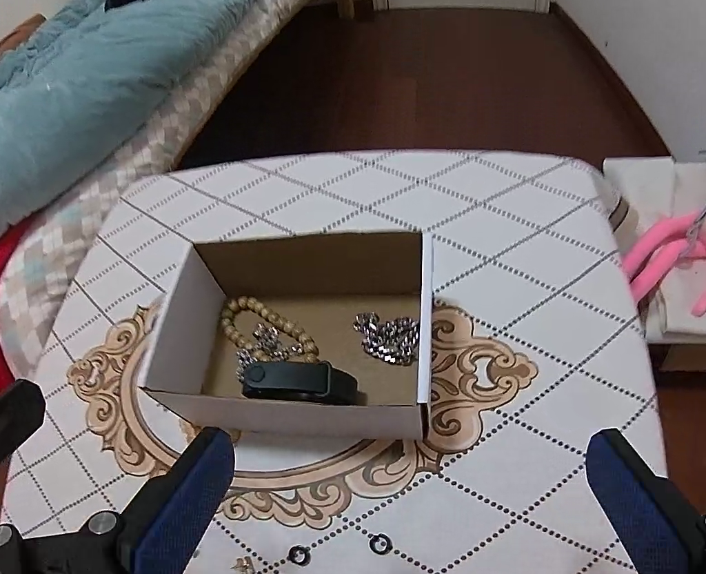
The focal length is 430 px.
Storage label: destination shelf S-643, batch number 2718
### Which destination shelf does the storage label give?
The label gives shelf S-643 as the destination.

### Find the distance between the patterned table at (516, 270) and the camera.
About 0.325 meters

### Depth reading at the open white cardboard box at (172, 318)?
About 0.275 meters

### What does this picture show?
A robot gripper's view of a table with a patterned cloth, holding an open box with jewelry and a black band inside, in a room with a bed.

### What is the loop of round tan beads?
A beaded bracelet

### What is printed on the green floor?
The floor is dark reddish-brown, not green.

